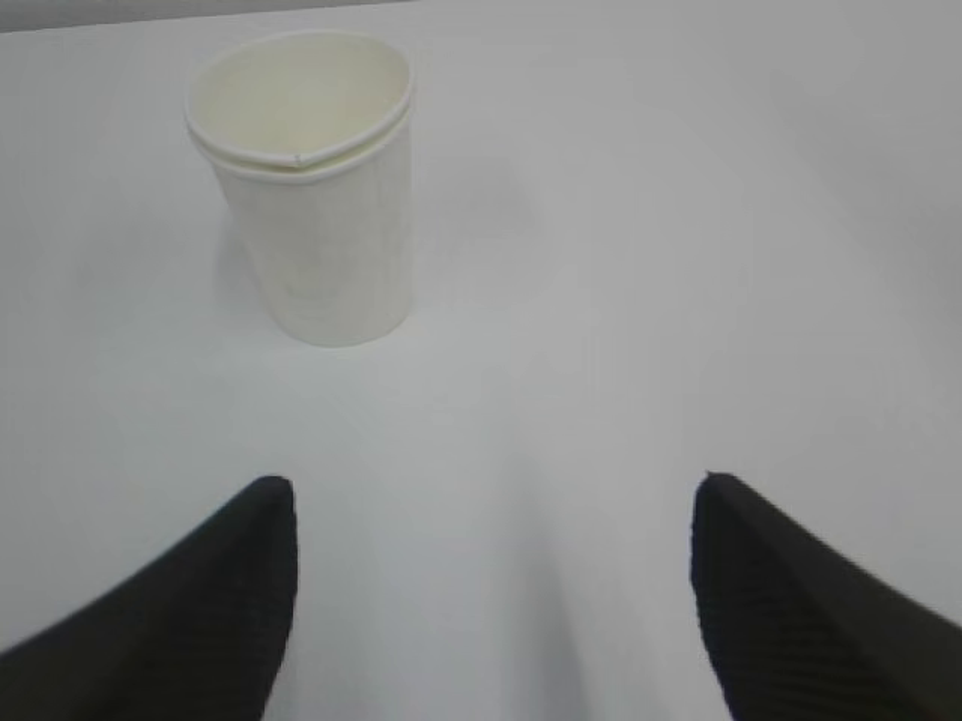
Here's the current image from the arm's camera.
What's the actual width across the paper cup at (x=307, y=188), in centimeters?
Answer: 5.7cm
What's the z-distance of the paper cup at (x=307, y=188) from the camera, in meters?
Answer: 0.202m
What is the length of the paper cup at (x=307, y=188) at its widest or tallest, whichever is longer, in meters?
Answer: 0.101m
